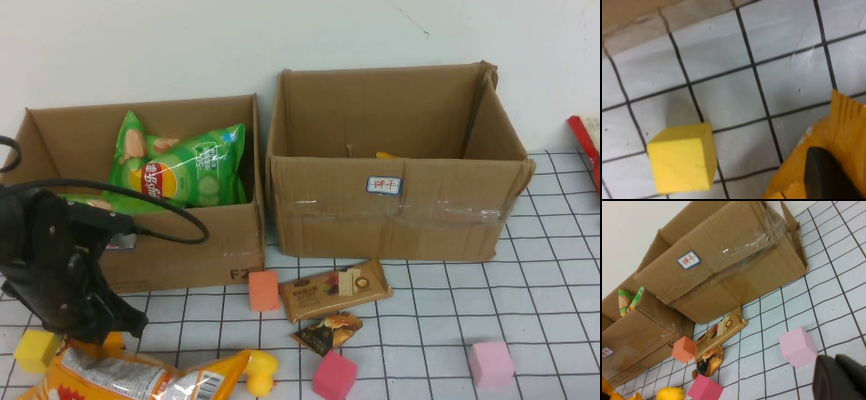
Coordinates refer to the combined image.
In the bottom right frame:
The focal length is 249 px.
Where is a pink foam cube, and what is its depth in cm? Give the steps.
Pixel: (797, 346)
Edges: (790, 331), (805, 364)
Size in pixels = sqrt((805 - 790)**2 + (364 - 331)**2) = 36 px
Actual size ~ 5.0 cm
Distance = focal length * actual size / size in pixels = 249 * 5.0 / 36 = 34.6 cm
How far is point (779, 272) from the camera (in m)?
0.45
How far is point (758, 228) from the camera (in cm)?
37.5
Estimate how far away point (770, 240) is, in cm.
38.5
